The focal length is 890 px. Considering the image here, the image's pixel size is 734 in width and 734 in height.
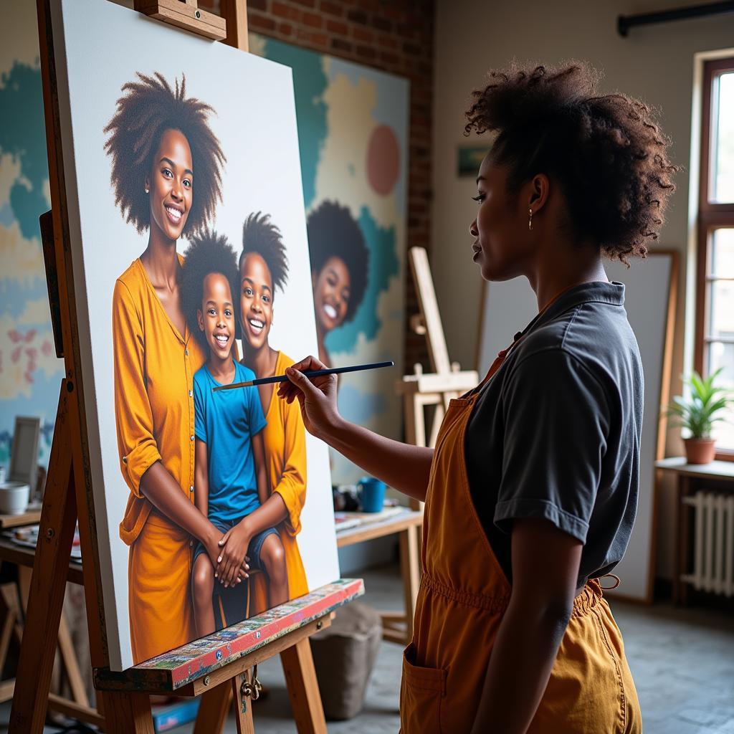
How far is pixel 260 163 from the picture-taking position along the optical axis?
1894mm

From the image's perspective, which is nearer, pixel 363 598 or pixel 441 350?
pixel 441 350

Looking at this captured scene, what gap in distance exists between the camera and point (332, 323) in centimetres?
444

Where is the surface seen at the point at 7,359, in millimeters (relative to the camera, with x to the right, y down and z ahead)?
(-1271, -27, 3129)

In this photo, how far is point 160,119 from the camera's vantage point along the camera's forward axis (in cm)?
163

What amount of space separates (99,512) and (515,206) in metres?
0.83

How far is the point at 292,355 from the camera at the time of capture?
193 centimetres

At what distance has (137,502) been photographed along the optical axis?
1.52m

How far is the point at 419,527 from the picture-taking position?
11.6 feet

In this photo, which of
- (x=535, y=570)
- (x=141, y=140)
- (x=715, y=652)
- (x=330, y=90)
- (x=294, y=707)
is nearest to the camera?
(x=535, y=570)

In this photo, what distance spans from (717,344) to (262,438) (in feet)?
10.5

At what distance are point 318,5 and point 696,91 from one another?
6.13ft

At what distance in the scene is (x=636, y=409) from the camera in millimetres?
1214

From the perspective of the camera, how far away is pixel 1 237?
308cm

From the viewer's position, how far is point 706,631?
3904 millimetres

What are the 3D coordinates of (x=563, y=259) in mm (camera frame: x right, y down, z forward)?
(266, -145, 1196)

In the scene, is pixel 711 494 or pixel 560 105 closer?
pixel 560 105

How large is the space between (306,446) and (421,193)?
3.42 meters

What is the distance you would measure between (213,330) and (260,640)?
59 cm

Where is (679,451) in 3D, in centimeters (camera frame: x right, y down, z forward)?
(155, 42, 438)

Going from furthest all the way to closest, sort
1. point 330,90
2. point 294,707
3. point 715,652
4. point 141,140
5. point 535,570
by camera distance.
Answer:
point 330,90 > point 715,652 > point 294,707 > point 141,140 > point 535,570

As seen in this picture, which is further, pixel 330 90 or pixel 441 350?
pixel 330 90

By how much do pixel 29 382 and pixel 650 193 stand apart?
101 inches
